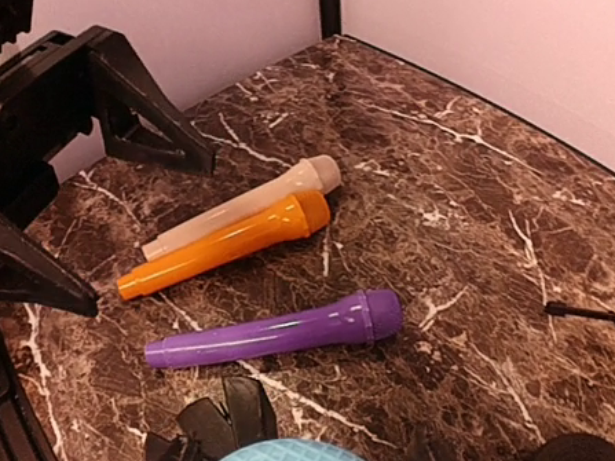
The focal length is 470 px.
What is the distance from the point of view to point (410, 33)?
722 millimetres

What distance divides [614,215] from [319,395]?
1.360ft

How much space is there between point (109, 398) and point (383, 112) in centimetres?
50.6

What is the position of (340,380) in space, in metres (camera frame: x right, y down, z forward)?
(0.029, 0.133, 0.403)

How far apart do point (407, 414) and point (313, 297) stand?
0.485 feet

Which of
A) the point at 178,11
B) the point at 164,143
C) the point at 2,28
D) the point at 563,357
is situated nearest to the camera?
the point at 2,28

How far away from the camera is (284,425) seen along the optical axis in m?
0.379

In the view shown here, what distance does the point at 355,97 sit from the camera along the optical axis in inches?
26.62

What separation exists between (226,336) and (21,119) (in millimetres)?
282

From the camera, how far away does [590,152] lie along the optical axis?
580mm

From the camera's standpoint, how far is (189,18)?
65.4 centimetres

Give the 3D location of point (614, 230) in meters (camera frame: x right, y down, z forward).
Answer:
(0.367, 0.002, 0.484)

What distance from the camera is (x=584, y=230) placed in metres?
0.489

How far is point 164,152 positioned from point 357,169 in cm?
39.3

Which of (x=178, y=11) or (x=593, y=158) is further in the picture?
(x=178, y=11)

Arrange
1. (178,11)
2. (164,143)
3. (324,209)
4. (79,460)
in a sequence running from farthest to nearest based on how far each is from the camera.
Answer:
(178,11)
(324,209)
(79,460)
(164,143)

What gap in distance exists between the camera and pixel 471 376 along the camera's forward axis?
0.394 m

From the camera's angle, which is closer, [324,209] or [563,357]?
[563,357]

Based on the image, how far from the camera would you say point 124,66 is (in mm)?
187

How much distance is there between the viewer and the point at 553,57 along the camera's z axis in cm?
54.8

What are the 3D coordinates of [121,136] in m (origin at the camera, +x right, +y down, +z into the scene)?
(-0.091, -0.046, 0.216)

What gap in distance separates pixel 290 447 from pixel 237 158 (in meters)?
0.556

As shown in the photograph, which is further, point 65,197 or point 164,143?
point 65,197
